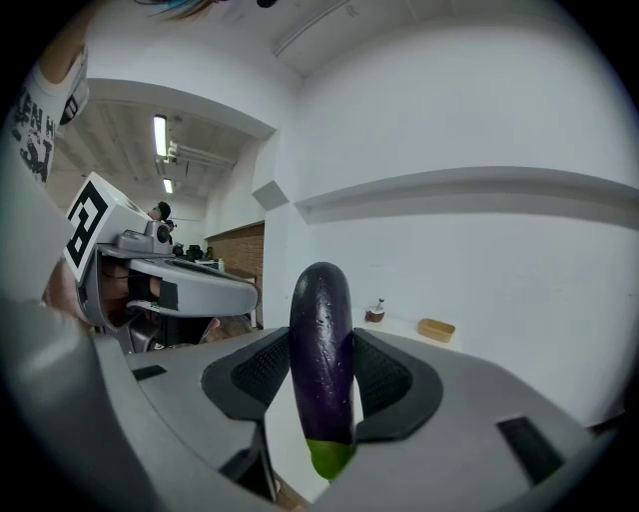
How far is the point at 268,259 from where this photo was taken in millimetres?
1348

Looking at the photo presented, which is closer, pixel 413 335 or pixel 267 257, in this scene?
pixel 413 335

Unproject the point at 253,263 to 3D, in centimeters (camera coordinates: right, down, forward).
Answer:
(-101.0, 13.2, 208.0)

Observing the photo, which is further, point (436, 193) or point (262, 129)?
point (262, 129)

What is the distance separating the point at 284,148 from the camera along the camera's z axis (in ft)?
3.467

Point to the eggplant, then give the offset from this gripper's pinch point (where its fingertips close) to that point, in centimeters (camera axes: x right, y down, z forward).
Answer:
[320,350], offset (0.6, 1.0, -1.7)

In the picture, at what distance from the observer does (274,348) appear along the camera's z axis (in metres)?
0.084

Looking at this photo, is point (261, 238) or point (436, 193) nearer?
point (436, 193)

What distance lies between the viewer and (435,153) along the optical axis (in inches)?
20.07

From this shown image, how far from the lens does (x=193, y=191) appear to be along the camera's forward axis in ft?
14.302

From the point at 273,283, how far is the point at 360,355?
4.229ft

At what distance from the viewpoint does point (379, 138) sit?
683 millimetres

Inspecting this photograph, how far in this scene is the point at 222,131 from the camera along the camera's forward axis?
6.586 ft

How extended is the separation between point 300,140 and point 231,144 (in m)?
2.452

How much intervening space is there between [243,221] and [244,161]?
3.983ft

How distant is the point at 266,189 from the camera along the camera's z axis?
1.149 m

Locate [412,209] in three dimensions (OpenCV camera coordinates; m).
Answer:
(0.488, -0.243, 0.727)

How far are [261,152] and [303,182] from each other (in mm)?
638
